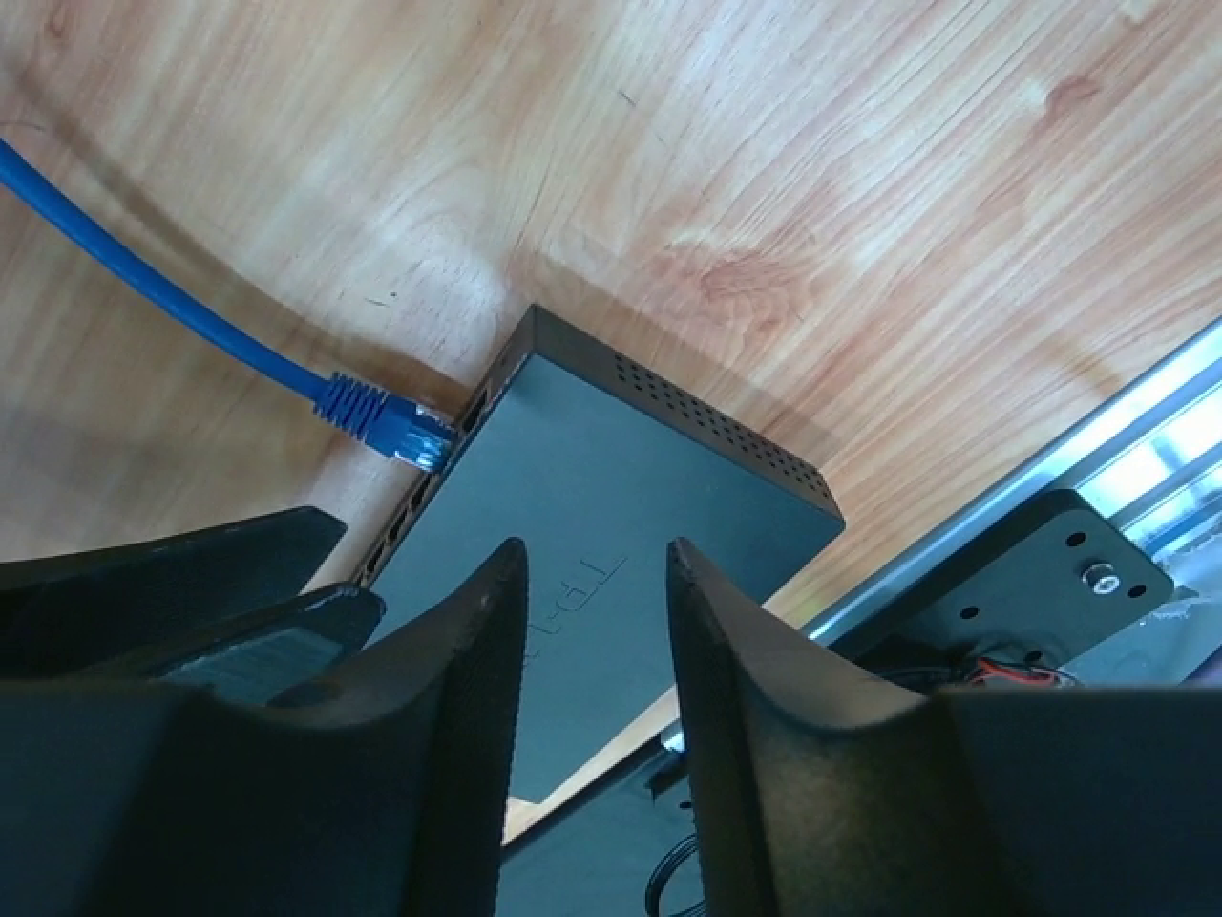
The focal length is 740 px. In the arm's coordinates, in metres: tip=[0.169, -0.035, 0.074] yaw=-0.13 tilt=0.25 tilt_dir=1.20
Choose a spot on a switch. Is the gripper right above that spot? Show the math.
Switch: pixel (631, 516)
Going straight down, the gripper lands at: (589, 452)
Gap right in the picture: about 0.011 m
Gap up in the picture: about -0.021 m
Picture right, in the arm's axes = (cos(yaw), sin(yaw)) = (cos(-0.13), sin(-0.13)) = (0.992, -0.130)
Picture up, in the arm's axes = (-sin(yaw), cos(yaw)) = (0.130, 0.992)
Move = gap right * picture right + gap up * picture up = 0.011 * (0.992, -0.130) + (-0.021) * (0.130, 0.992) = (0.008, -0.022) m
New position = tip + move = (0.169, -0.035) + (0.008, -0.022) = (0.177, -0.057) m
Length of the move = sqrt(0.008^2 + (-0.022)^2) = 0.023 m
Lined up (within 0.02 m)? 0.023 >= 0.02, so no
